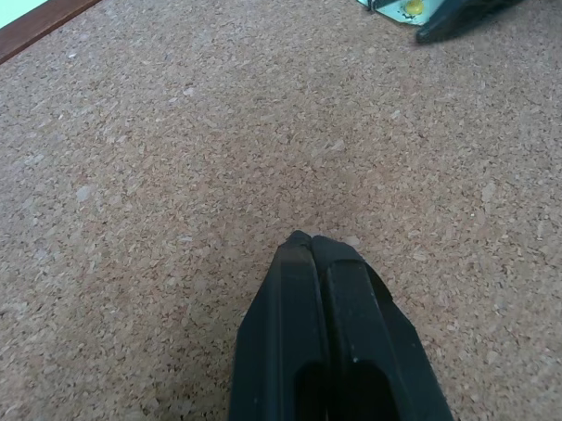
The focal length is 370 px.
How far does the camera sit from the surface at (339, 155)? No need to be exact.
5 in
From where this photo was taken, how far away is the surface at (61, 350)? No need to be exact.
4 in
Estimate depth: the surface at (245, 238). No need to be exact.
4 in
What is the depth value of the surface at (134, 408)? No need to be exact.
3 in
